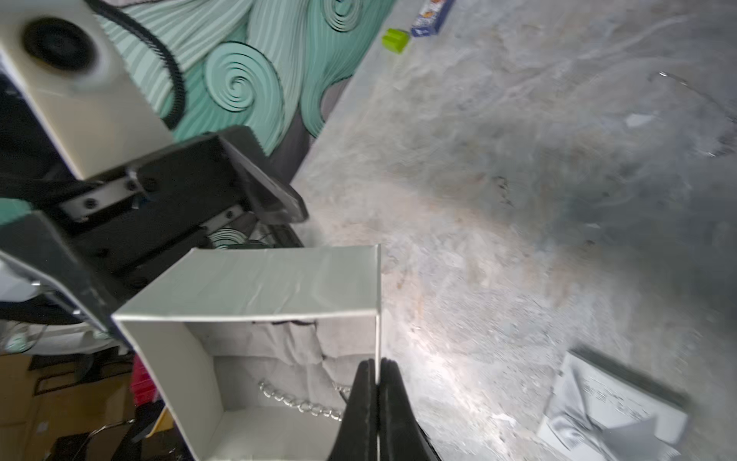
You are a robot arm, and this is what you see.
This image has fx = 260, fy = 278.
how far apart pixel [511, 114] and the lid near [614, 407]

31.9 cm

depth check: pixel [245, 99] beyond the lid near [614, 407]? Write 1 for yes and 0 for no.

1

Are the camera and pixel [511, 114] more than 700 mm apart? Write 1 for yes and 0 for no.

0

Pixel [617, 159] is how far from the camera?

27.0 cm

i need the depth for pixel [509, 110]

36.1 cm

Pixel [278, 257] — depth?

11.1 cm

